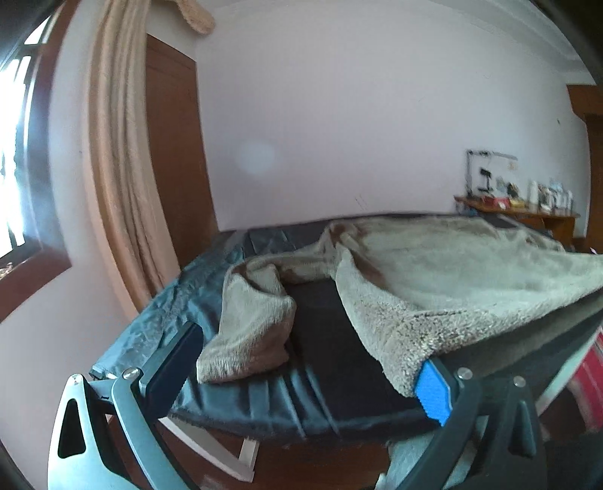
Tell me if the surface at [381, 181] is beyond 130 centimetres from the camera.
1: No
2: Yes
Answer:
2
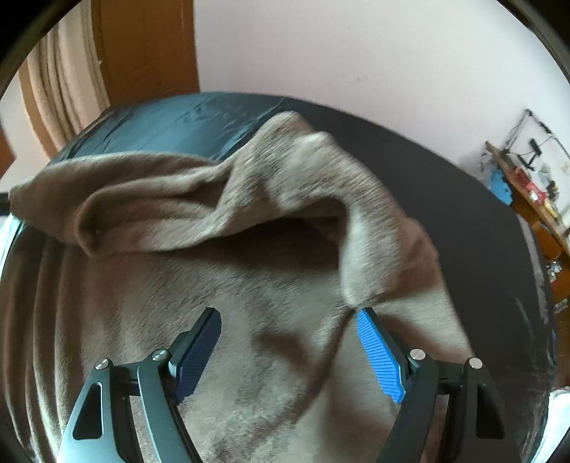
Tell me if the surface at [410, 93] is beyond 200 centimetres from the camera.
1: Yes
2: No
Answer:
2
